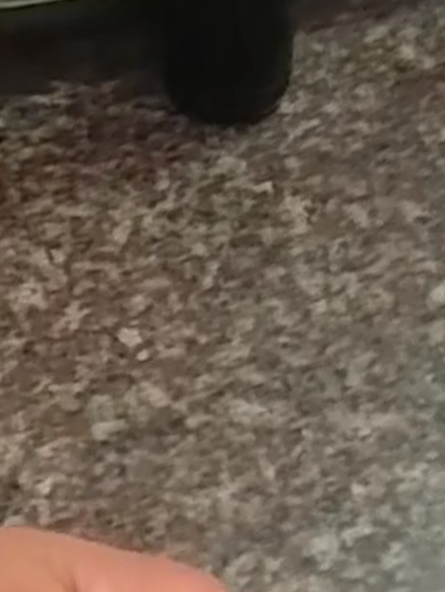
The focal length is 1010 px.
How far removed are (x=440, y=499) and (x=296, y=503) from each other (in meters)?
0.048

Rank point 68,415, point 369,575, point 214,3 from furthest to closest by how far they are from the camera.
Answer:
point 214,3 → point 68,415 → point 369,575

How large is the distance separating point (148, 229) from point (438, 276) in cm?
12.1

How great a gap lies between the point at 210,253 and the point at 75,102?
118 mm

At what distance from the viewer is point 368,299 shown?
1.320 ft

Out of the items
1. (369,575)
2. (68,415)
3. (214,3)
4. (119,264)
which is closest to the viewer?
(369,575)

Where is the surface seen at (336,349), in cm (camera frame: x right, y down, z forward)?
(4.3, 2.0, 38.7)

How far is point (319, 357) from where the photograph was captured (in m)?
0.385

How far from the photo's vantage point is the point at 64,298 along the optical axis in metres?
0.401

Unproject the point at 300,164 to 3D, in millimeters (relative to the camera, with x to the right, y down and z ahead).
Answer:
(35, -59, 447)

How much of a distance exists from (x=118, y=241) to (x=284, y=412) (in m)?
0.106

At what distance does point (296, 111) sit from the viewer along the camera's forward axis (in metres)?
0.470

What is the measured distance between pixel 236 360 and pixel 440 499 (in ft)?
0.288

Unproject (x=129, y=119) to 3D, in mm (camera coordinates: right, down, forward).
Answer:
(-44, -83, 470)

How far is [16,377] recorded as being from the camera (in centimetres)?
37.8

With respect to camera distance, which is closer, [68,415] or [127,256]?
[68,415]

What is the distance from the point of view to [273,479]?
352mm

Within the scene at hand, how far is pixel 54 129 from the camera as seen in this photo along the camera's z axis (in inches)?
18.31

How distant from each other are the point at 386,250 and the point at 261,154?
7.6 cm

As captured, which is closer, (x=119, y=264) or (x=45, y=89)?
(x=119, y=264)

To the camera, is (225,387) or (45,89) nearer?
(225,387)

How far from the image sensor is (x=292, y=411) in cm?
36.9

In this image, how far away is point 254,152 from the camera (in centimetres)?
45.4
